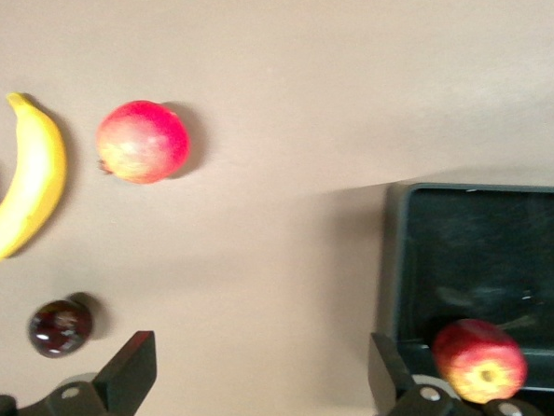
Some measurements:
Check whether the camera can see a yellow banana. Yes.
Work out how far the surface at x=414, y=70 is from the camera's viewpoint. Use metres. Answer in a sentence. The camera sees the surface at x=414, y=70 at a depth of 0.34 m.
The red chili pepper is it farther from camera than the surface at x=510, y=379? I can't see the red chili pepper here.
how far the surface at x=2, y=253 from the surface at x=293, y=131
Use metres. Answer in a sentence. The estimated distance from the surface at x=293, y=131 to the surface at x=2, y=253 is 0.33 m.
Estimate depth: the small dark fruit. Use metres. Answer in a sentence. Looking through the camera, the small dark fruit is about 0.37 m away.
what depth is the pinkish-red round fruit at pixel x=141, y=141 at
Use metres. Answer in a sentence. The z-distance from the camera to the pinkish-red round fruit at pixel x=141, y=141 is 0.31 m.
